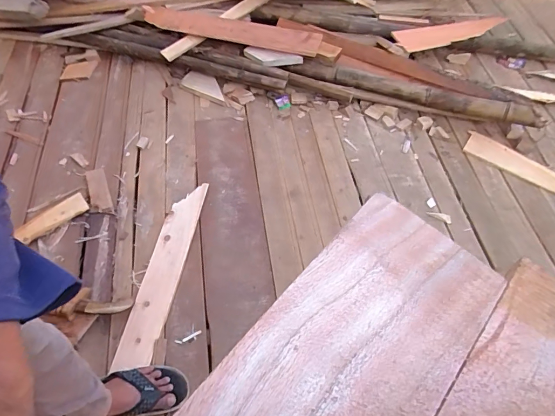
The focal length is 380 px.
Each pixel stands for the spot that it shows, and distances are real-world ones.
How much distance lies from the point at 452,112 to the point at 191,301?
3.646 ft

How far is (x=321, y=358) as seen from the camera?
25.3 centimetres

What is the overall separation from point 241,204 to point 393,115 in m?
0.701

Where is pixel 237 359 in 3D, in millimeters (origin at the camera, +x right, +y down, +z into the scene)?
(-27, 100, 251)

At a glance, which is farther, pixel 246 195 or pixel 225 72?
pixel 225 72

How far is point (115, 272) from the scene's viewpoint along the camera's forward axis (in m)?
1.108

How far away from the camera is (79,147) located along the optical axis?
1423mm

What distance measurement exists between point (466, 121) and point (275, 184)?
762 mm

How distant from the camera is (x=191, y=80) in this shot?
1545mm

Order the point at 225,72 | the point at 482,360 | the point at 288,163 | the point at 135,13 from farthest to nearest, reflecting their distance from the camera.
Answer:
the point at 135,13 > the point at 225,72 > the point at 288,163 > the point at 482,360

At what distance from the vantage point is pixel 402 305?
0.272 meters

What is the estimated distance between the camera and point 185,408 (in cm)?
23.3

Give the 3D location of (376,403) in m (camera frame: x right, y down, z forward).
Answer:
(0.061, 0.121, 0.237)

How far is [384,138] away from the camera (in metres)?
1.431

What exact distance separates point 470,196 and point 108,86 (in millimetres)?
1464

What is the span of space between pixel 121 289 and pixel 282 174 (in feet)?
2.021

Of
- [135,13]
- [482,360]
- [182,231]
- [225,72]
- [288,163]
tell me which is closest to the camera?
[482,360]

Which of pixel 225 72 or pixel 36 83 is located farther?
pixel 36 83

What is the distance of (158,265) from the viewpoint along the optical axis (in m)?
1.101

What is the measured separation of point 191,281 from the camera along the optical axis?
3.554 feet

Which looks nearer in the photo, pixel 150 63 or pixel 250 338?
pixel 250 338

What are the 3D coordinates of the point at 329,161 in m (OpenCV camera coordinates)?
(0.186, -0.164, 1.356)

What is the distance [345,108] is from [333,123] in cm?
7.9
